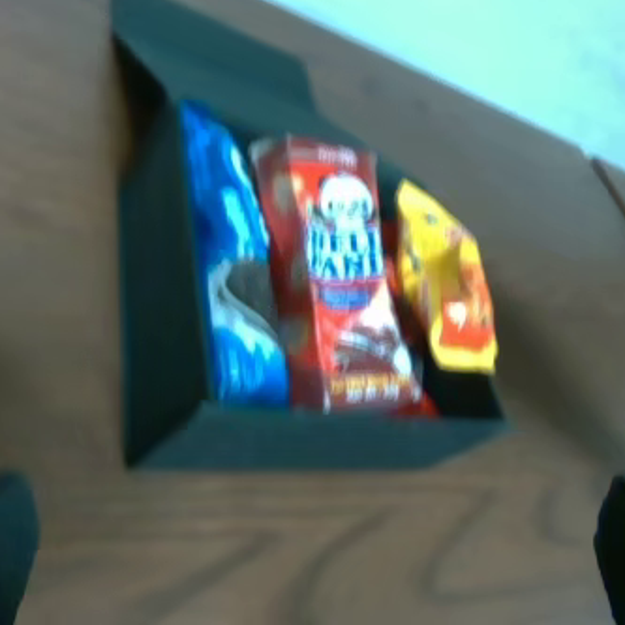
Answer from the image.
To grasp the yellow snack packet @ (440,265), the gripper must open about five centimetres.
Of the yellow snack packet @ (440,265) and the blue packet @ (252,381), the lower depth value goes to the blue packet.
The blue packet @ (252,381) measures three centimetres across.
